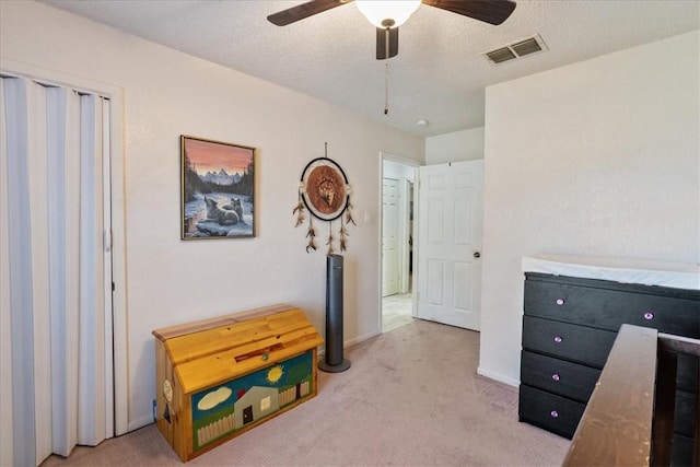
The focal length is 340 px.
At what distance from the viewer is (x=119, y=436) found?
2.02 m

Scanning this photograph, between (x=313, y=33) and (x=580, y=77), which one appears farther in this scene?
(x=580, y=77)

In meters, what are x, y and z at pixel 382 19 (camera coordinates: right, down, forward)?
(0.11, -0.76, 1.19)

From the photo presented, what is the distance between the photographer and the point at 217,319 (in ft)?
7.79

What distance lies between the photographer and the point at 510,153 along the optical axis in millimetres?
2672

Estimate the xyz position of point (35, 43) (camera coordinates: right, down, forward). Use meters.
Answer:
(-1.60, -0.97, 1.71)

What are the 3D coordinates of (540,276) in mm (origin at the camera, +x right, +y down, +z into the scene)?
(1176, 263, 2076)

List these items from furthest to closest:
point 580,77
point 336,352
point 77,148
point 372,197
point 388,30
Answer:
point 372,197
point 336,352
point 580,77
point 77,148
point 388,30

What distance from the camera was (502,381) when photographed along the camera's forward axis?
2738 mm

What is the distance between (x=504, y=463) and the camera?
1832 millimetres

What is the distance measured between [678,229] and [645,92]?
0.87 m

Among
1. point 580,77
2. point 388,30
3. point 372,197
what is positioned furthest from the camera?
point 372,197

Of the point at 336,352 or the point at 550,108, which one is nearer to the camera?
the point at 550,108

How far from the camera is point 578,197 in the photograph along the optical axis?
2.38 m

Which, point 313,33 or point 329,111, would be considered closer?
point 313,33

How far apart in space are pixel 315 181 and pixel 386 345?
186 centimetres

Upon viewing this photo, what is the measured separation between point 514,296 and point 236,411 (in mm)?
2173

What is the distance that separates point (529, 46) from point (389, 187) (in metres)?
3.56

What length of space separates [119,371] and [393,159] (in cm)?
318

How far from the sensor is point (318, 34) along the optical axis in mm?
1977

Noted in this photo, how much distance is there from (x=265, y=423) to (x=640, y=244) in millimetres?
2673

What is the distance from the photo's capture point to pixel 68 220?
1.84m

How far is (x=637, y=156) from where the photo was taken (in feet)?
7.05
